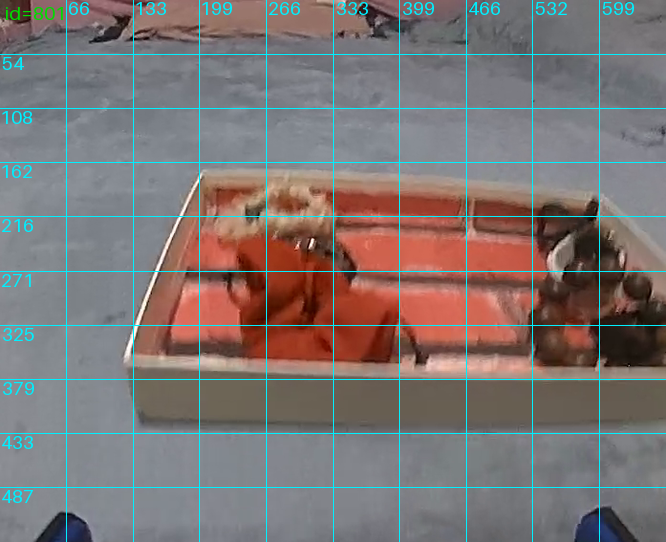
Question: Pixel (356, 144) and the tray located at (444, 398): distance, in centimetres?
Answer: 42.5

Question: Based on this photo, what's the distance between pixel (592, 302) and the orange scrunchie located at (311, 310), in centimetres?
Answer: 17.6

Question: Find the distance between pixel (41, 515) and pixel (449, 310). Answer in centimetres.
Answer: 25.2

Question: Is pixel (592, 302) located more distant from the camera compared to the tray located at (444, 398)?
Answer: Yes

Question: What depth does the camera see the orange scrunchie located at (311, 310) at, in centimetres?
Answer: 27.6

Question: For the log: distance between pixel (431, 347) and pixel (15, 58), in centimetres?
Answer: 132.4

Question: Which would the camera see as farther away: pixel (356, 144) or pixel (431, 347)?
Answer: pixel (356, 144)

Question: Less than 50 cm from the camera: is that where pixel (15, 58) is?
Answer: No

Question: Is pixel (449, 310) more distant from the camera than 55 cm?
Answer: No

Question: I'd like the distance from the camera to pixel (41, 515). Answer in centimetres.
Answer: 19.9

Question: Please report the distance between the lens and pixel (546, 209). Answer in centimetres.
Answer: 43.2

